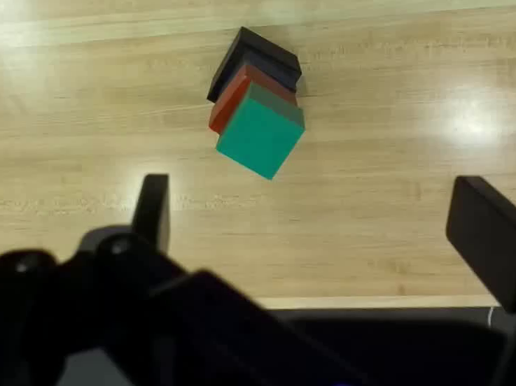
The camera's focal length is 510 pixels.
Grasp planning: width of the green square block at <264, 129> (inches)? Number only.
2.0
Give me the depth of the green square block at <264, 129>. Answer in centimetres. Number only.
38.0
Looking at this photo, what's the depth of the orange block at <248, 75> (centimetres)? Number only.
39.8
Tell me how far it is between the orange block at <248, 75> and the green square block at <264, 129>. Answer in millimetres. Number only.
47
